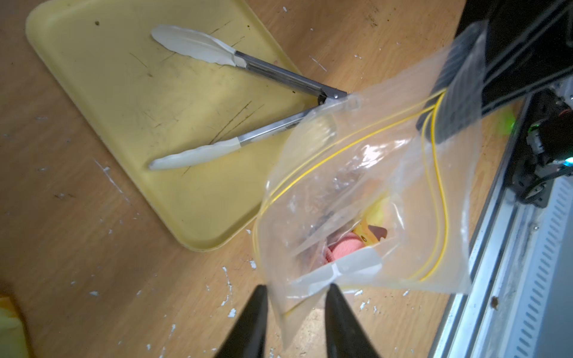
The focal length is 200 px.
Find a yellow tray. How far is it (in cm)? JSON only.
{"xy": [92, 92], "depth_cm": 21.6}
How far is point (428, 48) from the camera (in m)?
0.329
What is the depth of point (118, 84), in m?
0.223
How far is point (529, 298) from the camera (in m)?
0.276
